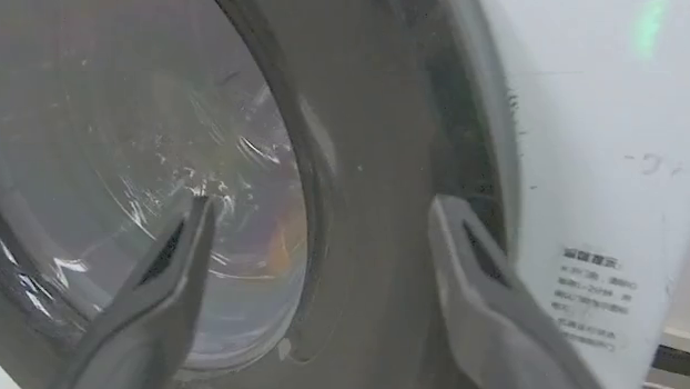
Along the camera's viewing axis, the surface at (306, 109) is 22 centimeters out.
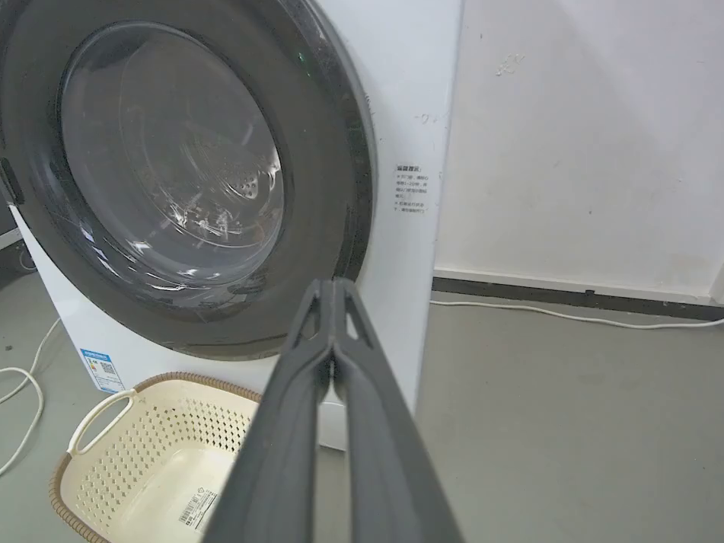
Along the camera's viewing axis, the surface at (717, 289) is 91 centimeters out.
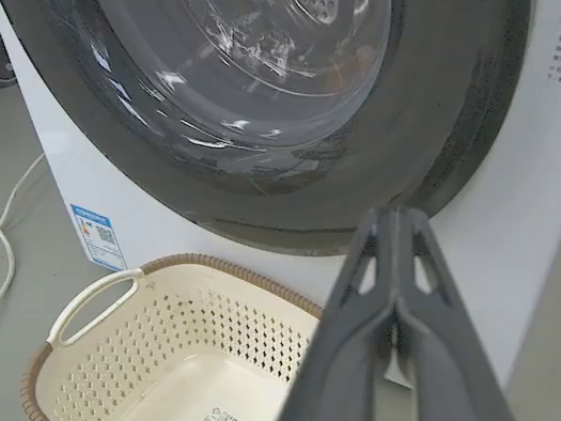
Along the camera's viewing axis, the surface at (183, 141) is 53 centimeters out.
